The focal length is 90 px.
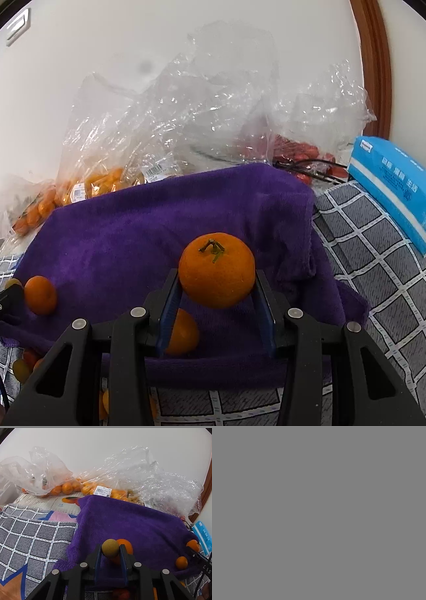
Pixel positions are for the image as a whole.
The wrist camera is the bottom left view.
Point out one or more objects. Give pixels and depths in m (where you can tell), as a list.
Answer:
- small yellow-brown fruit [110, 547]: 0.104 m
- small orange [126, 545]
- purple towel [134, 524]: 0.237 m

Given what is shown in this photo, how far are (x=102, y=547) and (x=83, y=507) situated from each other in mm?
117

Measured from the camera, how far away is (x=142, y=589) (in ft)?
0.142

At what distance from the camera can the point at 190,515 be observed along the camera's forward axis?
1.565 feet

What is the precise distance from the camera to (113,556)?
10.5cm

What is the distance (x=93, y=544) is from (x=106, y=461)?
25.4 centimetres

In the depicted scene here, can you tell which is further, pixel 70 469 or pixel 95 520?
pixel 70 469

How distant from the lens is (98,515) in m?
0.213

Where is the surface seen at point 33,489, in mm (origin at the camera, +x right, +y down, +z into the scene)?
(-223, -81, 216)

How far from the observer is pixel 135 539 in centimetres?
19.4

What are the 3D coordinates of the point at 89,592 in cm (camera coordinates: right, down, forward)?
(-2.5, 10.9, 9.6)

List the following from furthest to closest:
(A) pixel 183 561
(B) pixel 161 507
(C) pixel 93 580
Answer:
(B) pixel 161 507 > (A) pixel 183 561 > (C) pixel 93 580

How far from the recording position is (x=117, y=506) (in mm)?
251

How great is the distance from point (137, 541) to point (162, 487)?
0.702 ft

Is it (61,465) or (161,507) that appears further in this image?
(161,507)

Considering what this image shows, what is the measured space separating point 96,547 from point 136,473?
29.7 cm

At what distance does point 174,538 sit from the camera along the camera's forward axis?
0.225 meters

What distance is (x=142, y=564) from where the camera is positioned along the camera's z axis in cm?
7.1
